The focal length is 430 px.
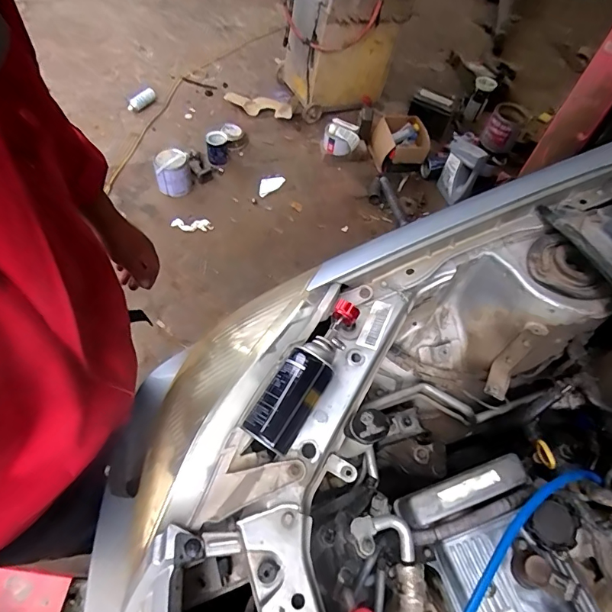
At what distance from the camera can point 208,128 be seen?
2.258 meters

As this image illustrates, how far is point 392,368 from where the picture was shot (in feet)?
2.511

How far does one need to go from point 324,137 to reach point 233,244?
0.779m

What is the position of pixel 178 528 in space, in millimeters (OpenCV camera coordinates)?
(-155, 269, 520)

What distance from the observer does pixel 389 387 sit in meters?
0.769

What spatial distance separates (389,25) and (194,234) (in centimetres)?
141.3

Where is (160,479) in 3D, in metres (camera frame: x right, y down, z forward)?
(-0.205, 0.245, 0.607)

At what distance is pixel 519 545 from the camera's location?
52.1 centimetres

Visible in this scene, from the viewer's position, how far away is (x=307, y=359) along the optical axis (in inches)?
20.66

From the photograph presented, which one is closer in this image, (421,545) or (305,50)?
(421,545)

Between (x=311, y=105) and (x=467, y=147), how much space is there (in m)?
0.903

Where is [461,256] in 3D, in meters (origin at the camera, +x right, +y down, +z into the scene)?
(0.237, -0.076, 0.658)

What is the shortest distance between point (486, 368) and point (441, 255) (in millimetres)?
216

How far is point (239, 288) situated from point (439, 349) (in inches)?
47.21

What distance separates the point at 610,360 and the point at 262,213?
1636 millimetres

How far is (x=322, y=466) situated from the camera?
55.5 centimetres

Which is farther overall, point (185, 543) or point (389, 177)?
point (389, 177)

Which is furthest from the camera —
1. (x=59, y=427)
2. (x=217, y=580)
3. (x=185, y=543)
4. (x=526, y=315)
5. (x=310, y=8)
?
(x=310, y=8)

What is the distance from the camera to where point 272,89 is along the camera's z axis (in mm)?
2542

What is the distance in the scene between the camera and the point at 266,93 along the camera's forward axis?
8.269 ft

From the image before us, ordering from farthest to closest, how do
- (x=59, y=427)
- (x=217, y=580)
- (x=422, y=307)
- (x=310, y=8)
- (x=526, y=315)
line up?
(x=310, y=8), (x=422, y=307), (x=526, y=315), (x=217, y=580), (x=59, y=427)

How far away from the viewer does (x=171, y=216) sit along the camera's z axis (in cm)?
200.3

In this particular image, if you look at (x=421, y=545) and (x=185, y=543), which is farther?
(x=421, y=545)
